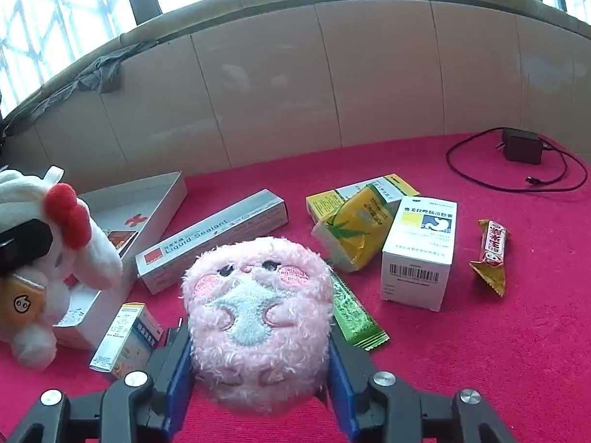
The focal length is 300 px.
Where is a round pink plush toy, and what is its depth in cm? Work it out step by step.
Pixel: (259, 299)
Edges: (191, 335), (331, 317)
Apparent size = √((331 - 191)² + (335 - 317)²) = 141 px
True size ≈ 5.0 cm
Depth = focal length · true size / apparent size = 300 · 5.0 / 141 = 10.6 cm
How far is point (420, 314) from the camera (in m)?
0.20
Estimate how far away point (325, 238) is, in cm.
25.0
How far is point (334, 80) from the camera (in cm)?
41.6
